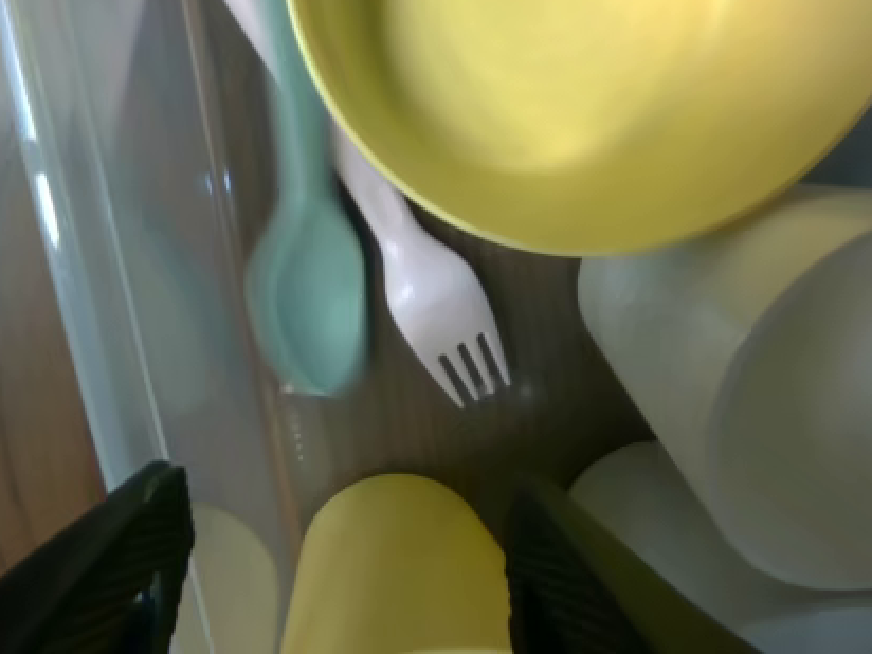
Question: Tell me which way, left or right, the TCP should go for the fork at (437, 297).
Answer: Right for the fork at (437, 297).

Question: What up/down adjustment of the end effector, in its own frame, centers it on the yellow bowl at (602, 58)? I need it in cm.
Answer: It's 4.7 cm up in the gripper's frame.

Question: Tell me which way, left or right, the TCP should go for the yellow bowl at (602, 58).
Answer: Right for the yellow bowl at (602, 58).

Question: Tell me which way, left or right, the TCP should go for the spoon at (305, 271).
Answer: Left for the spoon at (305, 271).

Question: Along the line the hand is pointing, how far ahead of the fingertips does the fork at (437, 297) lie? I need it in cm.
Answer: Looks like 10.8 cm.

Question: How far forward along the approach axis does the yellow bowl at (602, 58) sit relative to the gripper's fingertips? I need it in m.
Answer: Roughly 0.117 m.

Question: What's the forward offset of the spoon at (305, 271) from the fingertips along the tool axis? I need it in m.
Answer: 0.113 m from the fingertips.

